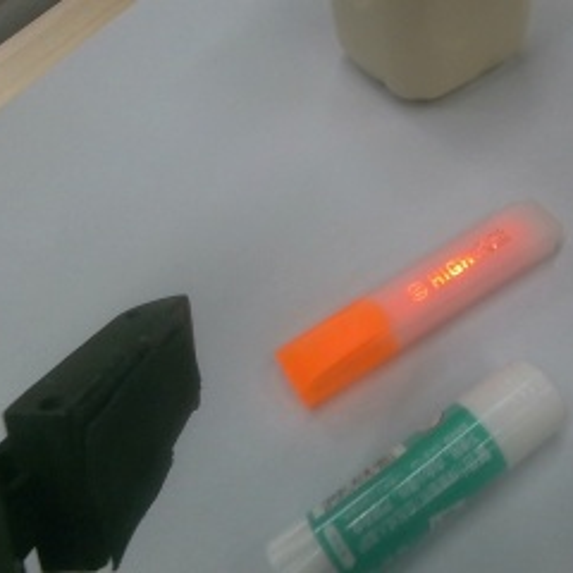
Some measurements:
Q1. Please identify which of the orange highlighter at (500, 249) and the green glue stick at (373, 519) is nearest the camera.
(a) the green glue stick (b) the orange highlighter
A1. (a)

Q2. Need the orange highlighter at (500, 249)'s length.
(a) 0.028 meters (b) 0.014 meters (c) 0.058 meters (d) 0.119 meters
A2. (d)

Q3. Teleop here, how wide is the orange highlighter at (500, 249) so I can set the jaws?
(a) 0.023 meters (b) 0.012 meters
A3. (a)

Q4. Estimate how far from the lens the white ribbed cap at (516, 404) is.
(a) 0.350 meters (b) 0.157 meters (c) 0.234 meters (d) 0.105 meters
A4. (b)

